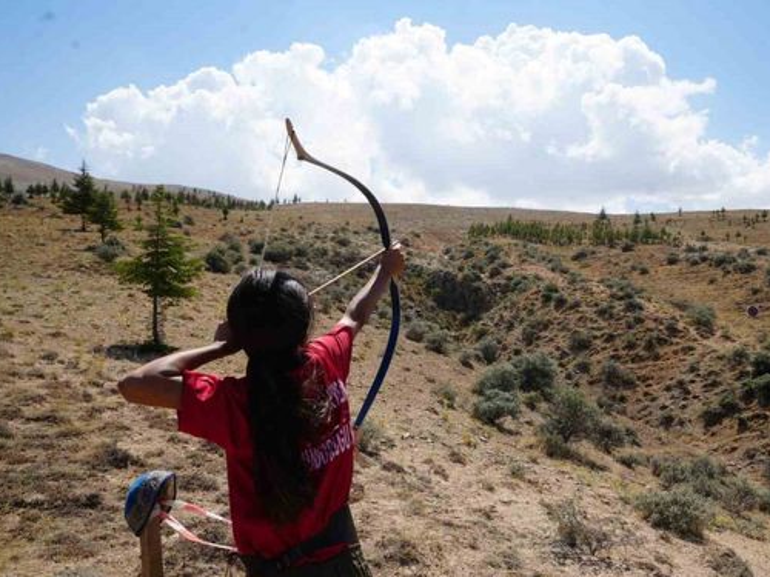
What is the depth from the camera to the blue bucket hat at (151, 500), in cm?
269.1
